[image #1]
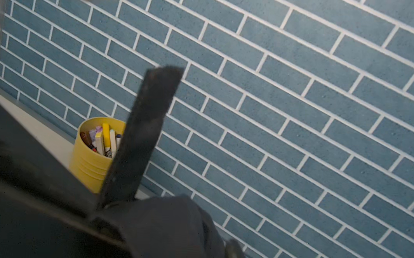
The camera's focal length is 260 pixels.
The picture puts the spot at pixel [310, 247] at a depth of 23.0in.
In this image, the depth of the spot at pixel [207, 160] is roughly 23.2in.
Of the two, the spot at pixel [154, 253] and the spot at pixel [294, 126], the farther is the spot at pixel [294, 126].
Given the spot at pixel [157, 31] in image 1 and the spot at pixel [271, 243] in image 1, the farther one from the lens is the spot at pixel [271, 243] in image 1.
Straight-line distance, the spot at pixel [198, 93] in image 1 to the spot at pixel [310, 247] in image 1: 14.9in.
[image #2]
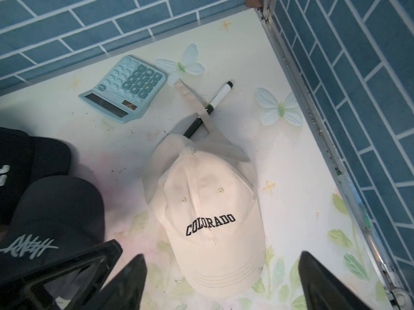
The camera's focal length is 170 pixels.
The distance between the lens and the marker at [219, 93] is 15.2in.
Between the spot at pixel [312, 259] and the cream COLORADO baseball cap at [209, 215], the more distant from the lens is the cream COLORADO baseball cap at [209, 215].
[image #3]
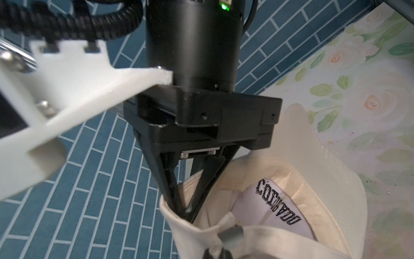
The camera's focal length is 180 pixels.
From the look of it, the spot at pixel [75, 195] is 19.7in from the camera.
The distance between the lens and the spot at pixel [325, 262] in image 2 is 11.2in.
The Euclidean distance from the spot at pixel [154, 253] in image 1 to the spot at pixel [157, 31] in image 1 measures 20.4in.
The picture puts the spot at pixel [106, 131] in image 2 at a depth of 15.8in.
